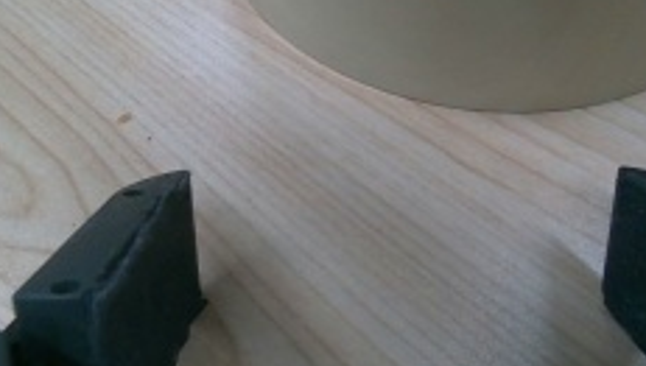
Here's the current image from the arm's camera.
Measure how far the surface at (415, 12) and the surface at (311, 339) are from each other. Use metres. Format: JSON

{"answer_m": 0.058}

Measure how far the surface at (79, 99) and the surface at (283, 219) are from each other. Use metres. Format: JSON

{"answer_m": 0.051}

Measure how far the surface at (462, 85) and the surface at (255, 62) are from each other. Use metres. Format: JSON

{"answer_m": 0.044}

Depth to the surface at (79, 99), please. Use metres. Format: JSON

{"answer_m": 0.126}

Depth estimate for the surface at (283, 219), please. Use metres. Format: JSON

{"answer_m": 0.112}

